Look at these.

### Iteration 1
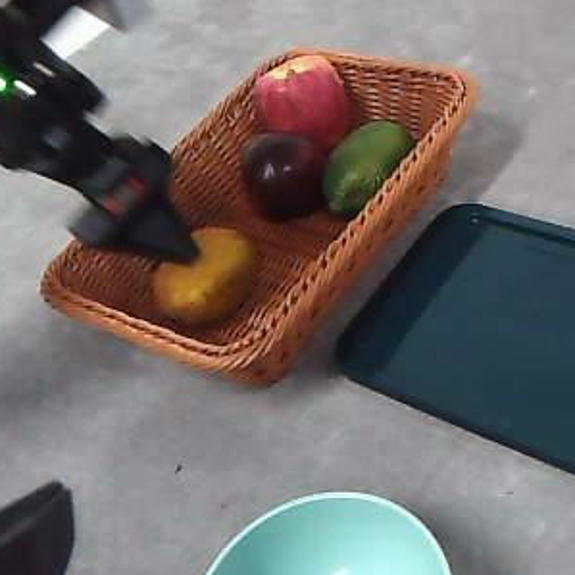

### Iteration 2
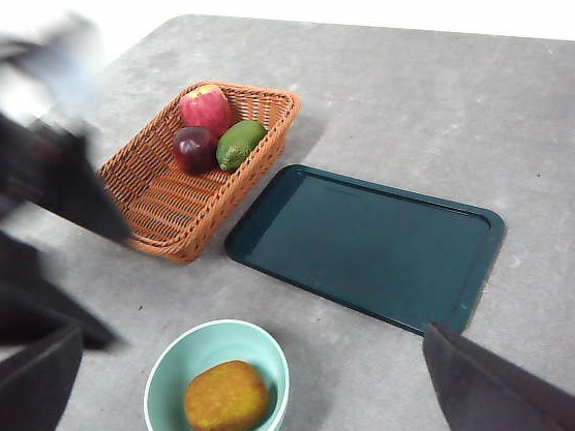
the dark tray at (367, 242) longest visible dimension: 27 cm.
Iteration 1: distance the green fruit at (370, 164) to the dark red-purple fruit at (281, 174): 6 cm.
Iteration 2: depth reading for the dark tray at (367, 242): 50 cm.
